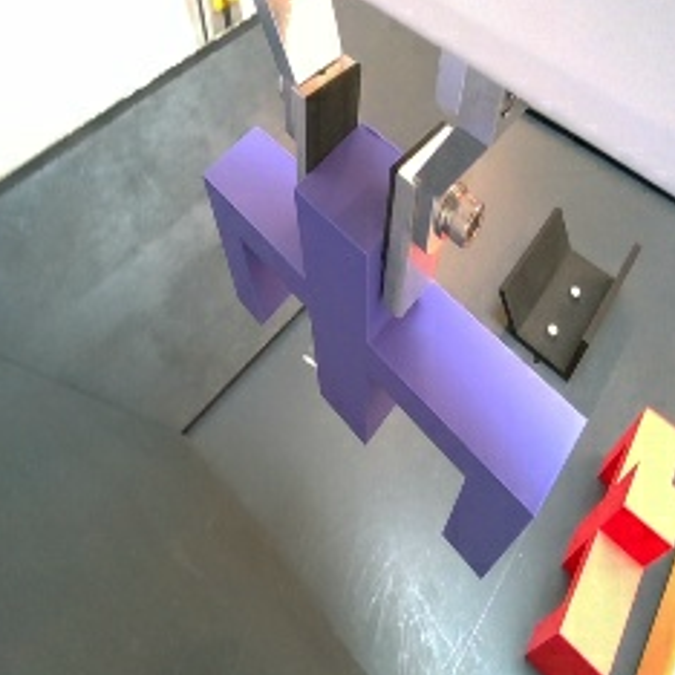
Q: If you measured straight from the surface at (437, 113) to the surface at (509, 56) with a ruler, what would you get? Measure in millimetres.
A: 524 mm
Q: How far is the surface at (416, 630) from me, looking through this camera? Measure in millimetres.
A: 339 mm
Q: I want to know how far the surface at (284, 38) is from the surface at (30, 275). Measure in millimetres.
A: 312 mm
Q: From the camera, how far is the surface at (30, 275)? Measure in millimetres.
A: 346 mm
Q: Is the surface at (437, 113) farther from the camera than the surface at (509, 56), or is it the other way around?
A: the surface at (437, 113)
